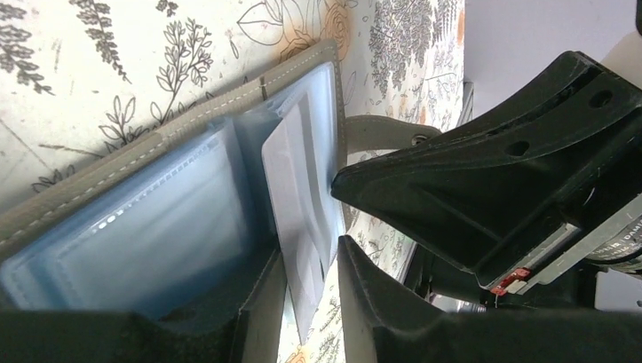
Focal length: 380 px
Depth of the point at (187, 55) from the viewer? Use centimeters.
That's 10.7 centimeters.

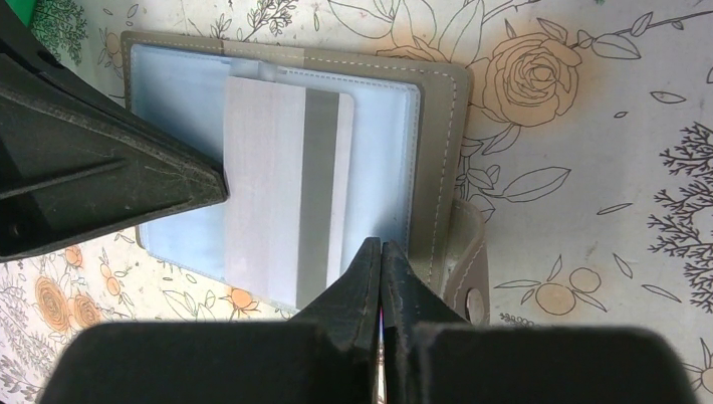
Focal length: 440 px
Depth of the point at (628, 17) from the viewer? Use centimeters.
That's 10.5 centimeters.

